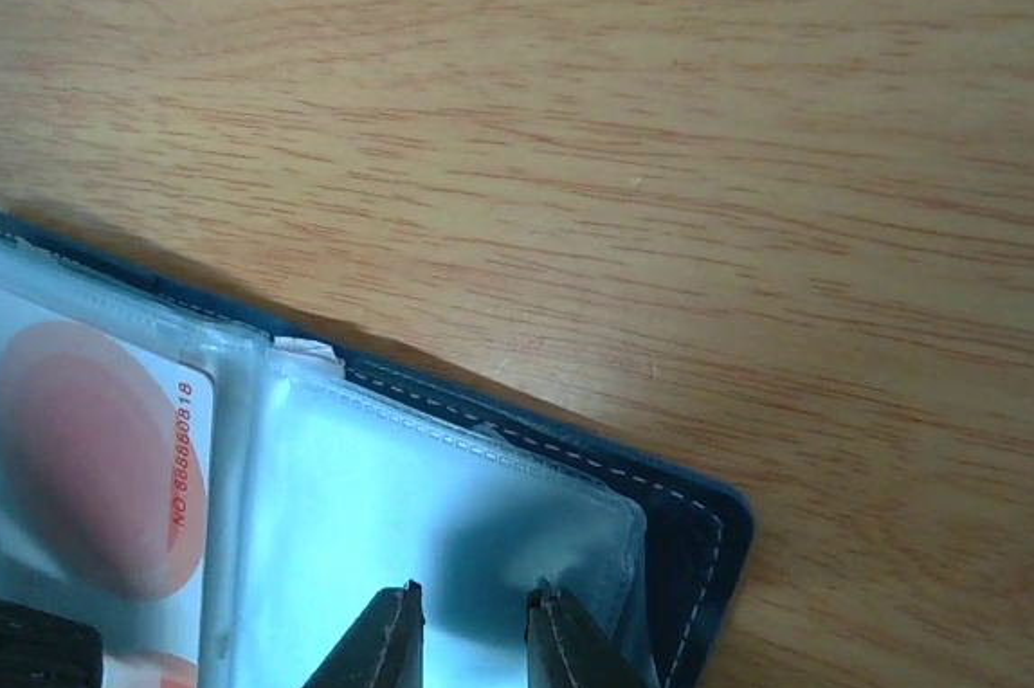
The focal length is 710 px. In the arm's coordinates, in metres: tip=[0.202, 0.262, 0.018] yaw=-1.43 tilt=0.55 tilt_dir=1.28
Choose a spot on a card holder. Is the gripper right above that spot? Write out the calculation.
Card holder: pixel (353, 470)
Where the gripper would land: (487, 613)
Offset right in the picture ≈ -0.022 m
Offset up in the picture ≈ 0.017 m
Picture right, in the arm's axes = (cos(yaw), sin(yaw)) = (cos(-1.43), sin(-1.43)) = (0.140, -0.990)
Picture up, in the arm's axes = (-sin(yaw), cos(yaw)) = (0.990, 0.140)
Move = offset right * picture right + offset up * picture up = -0.022 * (0.140, -0.990) + 0.017 * (0.990, 0.140) = (0.014, 0.024) m
Goal = tip + move = (0.202, 0.262) + (0.014, 0.024) = (0.216, 0.286) m
Length of the move = sqrt(0.014^2 + 0.024^2) = 0.028 m
Lined up (within 0.02 m)? 0.028 >= 0.02, so no
